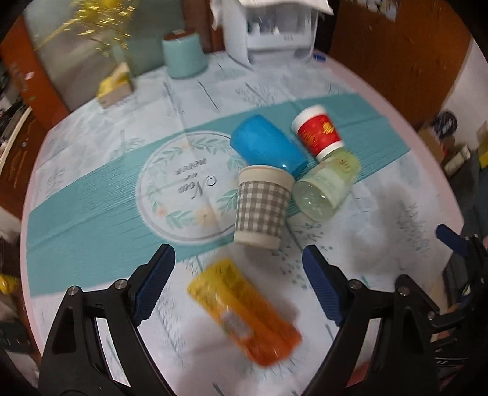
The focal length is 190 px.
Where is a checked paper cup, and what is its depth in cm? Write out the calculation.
Location: (265, 187)
Endpoints: (252, 245), (269, 166)
Size in the image = sqrt((269 - 252)^2 + (245 - 166)^2) = 81 px
Physical size ≈ 9.2 cm
Depth = focal length * physical size / size in the image = 190 * 9.2 / 81 = 21.6 cm
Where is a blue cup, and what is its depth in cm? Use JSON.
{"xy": [256, 139], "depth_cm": 25.9}
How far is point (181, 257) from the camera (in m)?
0.240
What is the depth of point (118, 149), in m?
0.339
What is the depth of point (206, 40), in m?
0.541
